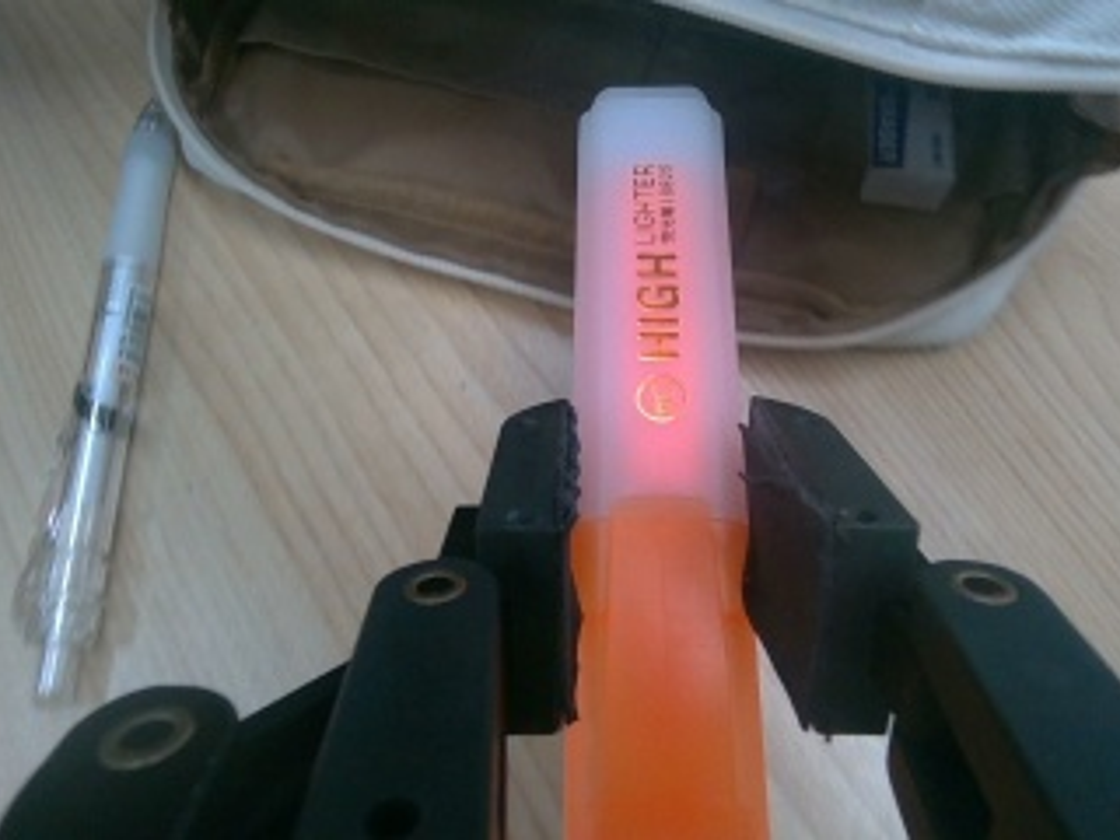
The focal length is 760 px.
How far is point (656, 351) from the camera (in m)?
0.09
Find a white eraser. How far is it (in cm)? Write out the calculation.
Location: (911, 141)
Edges: (872, 139), (952, 151)
Apparent size = √((952 - 872)² + (151 - 139)²) = 81 px
Real size ≈ 1.7 cm
Depth = focal length × real size / apparent size = 760 × 1.7 / 81 = 16.0 cm
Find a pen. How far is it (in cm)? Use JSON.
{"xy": [99, 421], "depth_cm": 16.0}
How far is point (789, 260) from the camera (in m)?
0.16
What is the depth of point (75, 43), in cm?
21.8
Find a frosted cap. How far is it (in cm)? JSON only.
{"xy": [649, 246], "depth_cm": 9.8}
